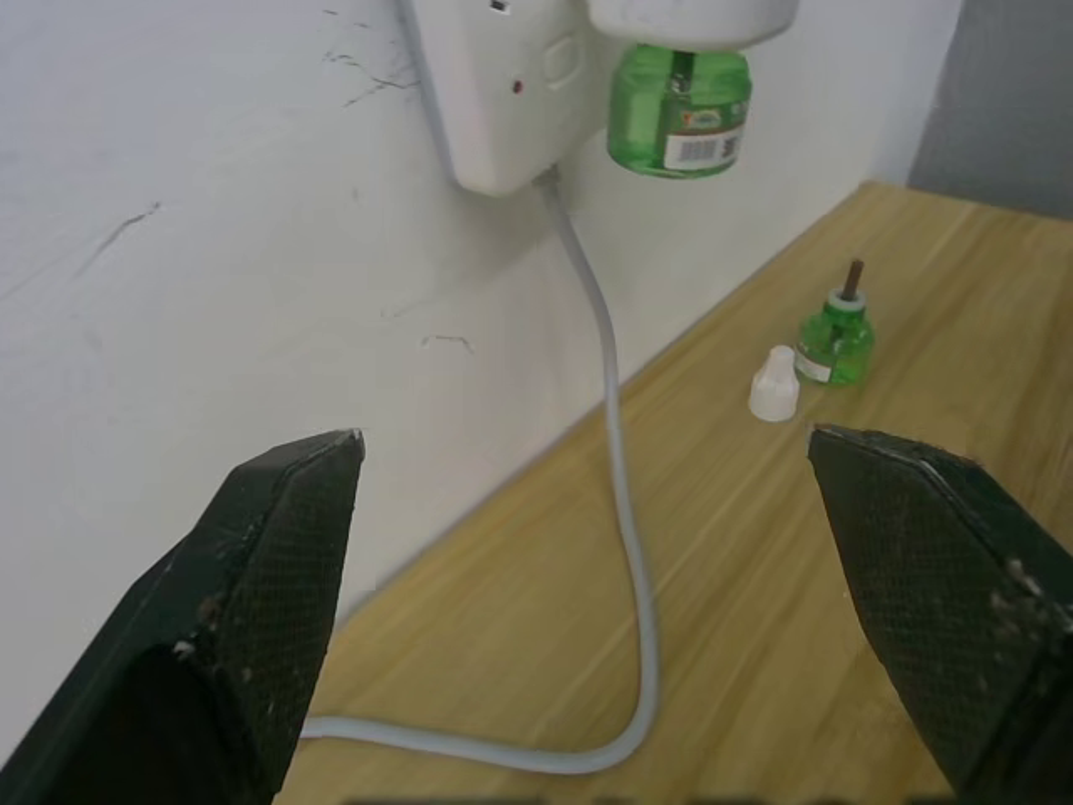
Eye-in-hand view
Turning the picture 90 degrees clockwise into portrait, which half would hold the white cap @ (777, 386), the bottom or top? bottom
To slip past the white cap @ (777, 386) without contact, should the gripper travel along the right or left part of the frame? left
